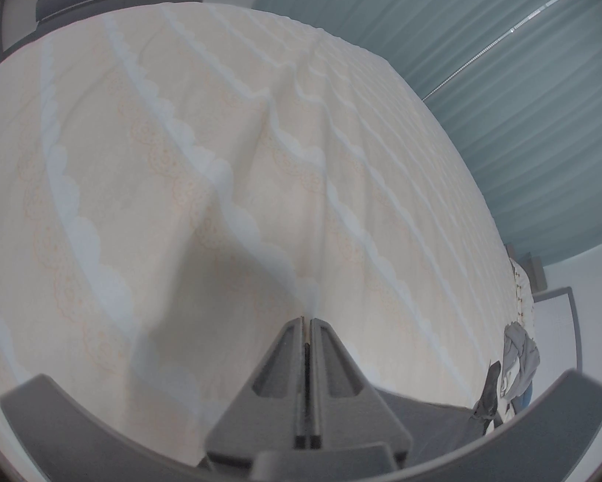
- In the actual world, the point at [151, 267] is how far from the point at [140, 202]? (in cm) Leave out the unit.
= 3.4
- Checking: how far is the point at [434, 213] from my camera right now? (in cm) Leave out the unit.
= 24.7
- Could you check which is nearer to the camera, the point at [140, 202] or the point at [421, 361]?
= point at [140, 202]
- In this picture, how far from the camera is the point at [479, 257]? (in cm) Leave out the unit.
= 34.5
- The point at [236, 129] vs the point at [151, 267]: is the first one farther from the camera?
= yes
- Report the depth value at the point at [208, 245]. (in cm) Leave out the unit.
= 9.1
